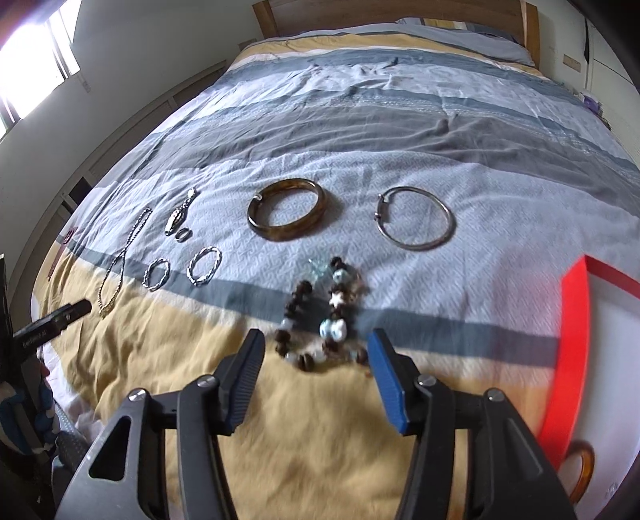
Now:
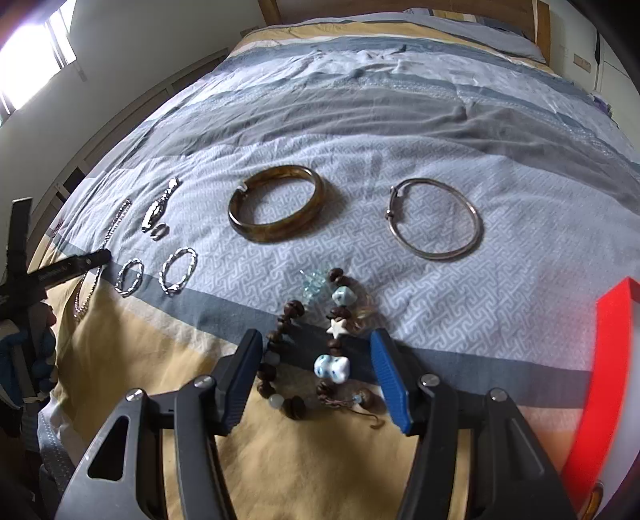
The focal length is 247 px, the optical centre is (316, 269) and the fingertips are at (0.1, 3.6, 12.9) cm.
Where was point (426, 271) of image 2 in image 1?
[406, 258]
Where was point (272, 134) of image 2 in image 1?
[278, 150]
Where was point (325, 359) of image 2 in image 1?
[327, 322]
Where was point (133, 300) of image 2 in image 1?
[162, 292]
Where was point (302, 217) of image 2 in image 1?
[308, 220]
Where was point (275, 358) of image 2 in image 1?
[289, 325]
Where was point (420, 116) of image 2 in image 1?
[406, 131]
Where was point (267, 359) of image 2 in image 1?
[284, 327]
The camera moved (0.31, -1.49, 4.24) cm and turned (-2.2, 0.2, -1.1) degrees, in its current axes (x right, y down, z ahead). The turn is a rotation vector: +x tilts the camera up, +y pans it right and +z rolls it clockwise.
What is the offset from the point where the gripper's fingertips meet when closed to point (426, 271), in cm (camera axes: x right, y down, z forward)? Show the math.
In image 1: (406, 258)
Lens distortion: small
With the camera's turn undone = (406, 258) rotated by (2.2, -0.2, 1.1) degrees = (406, 250)
Parallax in y = 250 − 271 = -21 px
Pixels from centre = 250 − 269 = -19 px
Depth = (focal length × move down − pixels from centre × move ahead) ÷ parallax = (247 × (-1.49) − (-19) × 4.24) ÷ (-21) = (-368.03 − (-80.56)) ÷ (-21) = -287.47 ÷ (-21) = 13.7 cm
Right of the camera ≈ 6.5 cm
Down from the camera ≈ 0.1 cm
From the fingertips = (right, down, depth) − fingertips = (6.5, 0.1, 13.7) − (0.1, 3.6, 12.9) = (6.4, -3.5, 0.8) cm
Would closing now pinch that exact spot? no
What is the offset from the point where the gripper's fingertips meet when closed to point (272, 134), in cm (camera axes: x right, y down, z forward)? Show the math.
In image 1: (278, 150)
Lens distortion: too large to triangulate
Estimated depth ≈ 24.6 cm
Right of the camera ≈ -5.0 cm
Down from the camera ≈ -15.3 cm
From the fingertips = (right, down, depth) − fingertips = (-5.0, -15.3, 24.6) − (0.1, 3.6, 12.9) = (-5.1, -18.9, 11.7) cm
Would closing now pinch that exact spot? no
